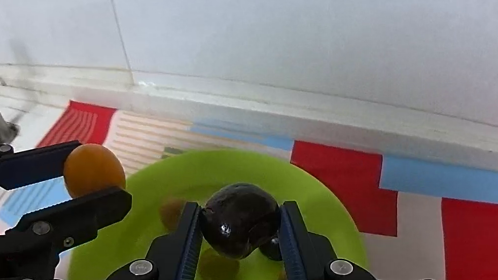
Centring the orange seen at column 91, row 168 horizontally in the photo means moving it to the right.
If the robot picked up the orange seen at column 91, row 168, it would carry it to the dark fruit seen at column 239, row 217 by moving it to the right in the frame.
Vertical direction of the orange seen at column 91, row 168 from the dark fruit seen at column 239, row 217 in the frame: up
